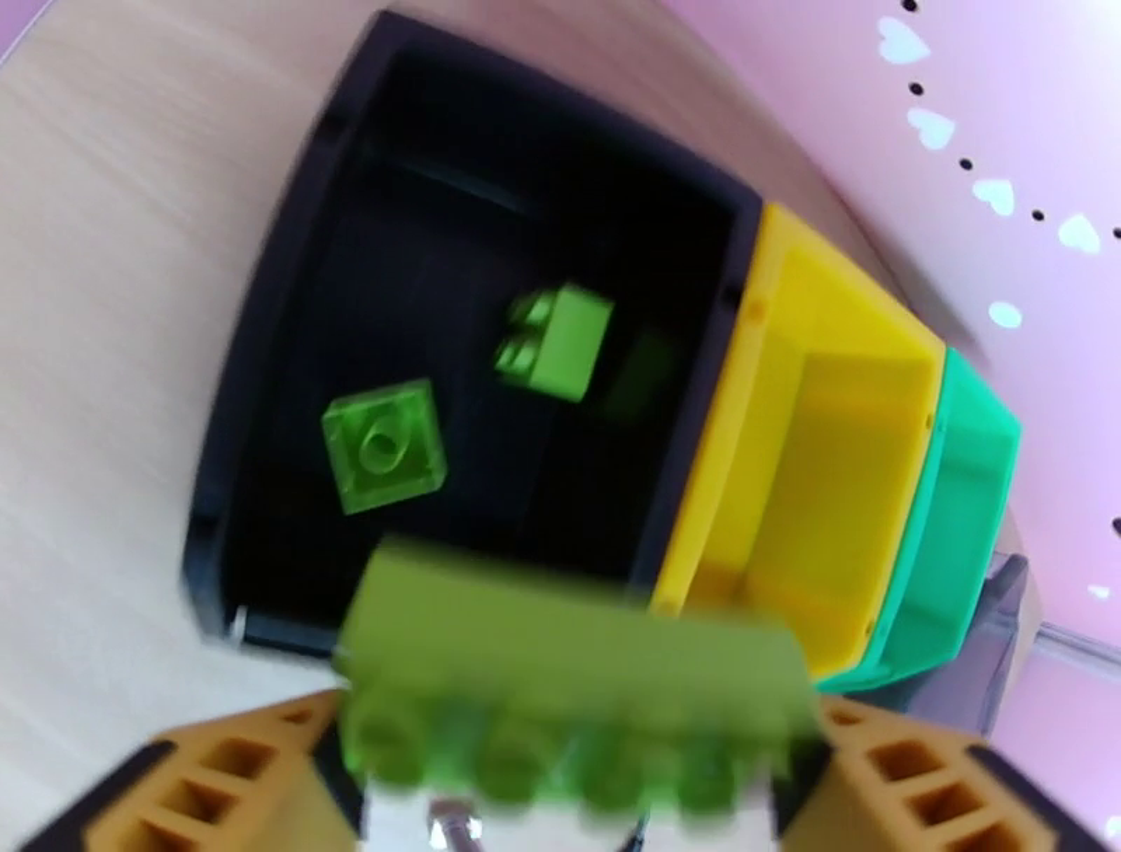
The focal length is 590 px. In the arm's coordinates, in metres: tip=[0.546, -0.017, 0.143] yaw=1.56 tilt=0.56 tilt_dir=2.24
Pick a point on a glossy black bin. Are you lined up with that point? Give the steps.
Glossy black bin: pixel (282, 323)
Going straight down, the gripper lands at: (579, 726)
Offset right in the picture ~ -0.042 m
Offset up in the picture ~ 0.069 m
Picture right, in the arm's axes = (cos(yaw), sin(yaw)) = (cos(1.56), sin(1.56)) = (0.011, 1.000)
Picture up, in the arm's axes = (-sin(yaw), cos(yaw)) = (-1.000, 0.011)
Move = offset right * picture right + offset up * picture up = -0.042 * (0.011, 1.000) + 0.069 * (-1.000, 0.011) = (-0.069, -0.041) m
New position = tip + move = (0.546, -0.017) + (-0.069, -0.041) = (0.477, -0.058) m
Distance to move = sqrt((-0.069)**2 + (-0.041)**2) = 0.080 m
Lined up (within 0.02 m)? 0.080 >= 0.02, so no
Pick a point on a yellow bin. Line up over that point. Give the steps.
Yellow bin: pixel (841, 351)
Going straight down, the gripper lands at: (579, 726)
Offset right in the picture ~ 0.184 m
Offset up in the picture ~ 0.066 m
Picture right, in the arm's axes = (cos(yaw), sin(yaw)) = (cos(1.56), sin(1.56)) = (0.011, 1.000)
Picture up, in the arm's axes = (-sin(yaw), cos(yaw)) = (-1.000, 0.011)
Move = offset right * picture right + offset up * picture up = 0.184 * (0.011, 1.000) + 0.066 * (-1.000, 0.011) = (-0.064, 0.185) m
New position = tip + move = (0.546, -0.017) + (-0.064, 0.185) = (0.482, 0.168) m
Distance to move = sqrt((-0.064)**2 + 0.185**2) = 0.196 m
Already lined up (within 0.02 m)? 0.196 >= 0.02, so no
